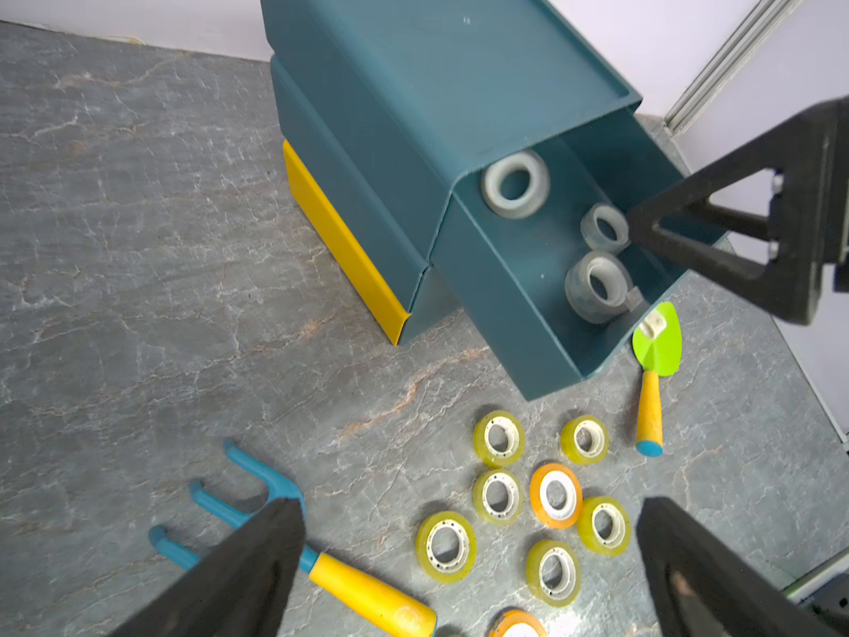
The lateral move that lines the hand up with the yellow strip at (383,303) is 0.072 metres to the left.
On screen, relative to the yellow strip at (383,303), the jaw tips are lower.
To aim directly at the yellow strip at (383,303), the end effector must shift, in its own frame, down.
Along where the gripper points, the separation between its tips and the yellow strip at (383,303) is 0.229 metres.
